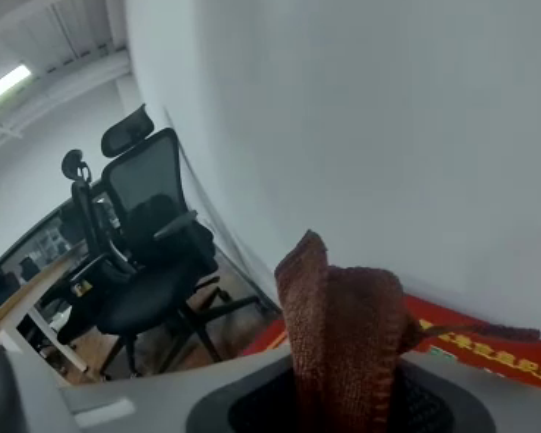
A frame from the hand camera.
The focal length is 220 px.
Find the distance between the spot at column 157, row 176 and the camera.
100.1 cm
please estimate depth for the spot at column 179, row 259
87.4 cm
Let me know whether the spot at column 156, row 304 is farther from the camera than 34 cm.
Yes
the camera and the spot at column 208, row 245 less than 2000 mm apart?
Yes
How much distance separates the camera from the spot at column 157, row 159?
99.4 cm
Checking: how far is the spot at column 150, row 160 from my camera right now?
100.7 cm
